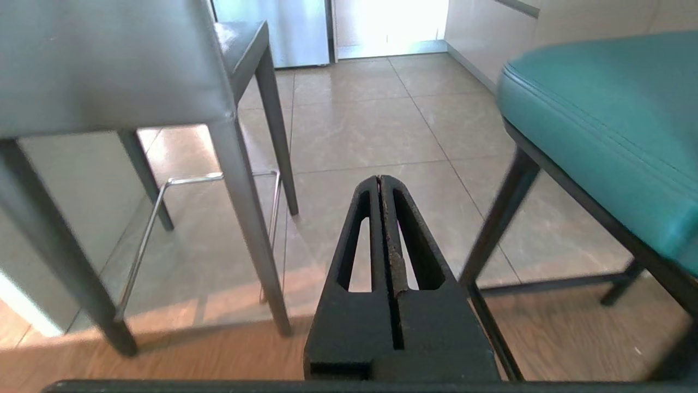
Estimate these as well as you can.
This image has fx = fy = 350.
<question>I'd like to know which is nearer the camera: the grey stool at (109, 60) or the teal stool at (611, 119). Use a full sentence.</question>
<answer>Of the grey stool at (109, 60) and the teal stool at (611, 119), the shallower in depth is the teal stool.</answer>
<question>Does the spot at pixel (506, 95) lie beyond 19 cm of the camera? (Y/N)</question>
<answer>Y</answer>
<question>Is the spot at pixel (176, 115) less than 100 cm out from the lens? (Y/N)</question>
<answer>Y</answer>
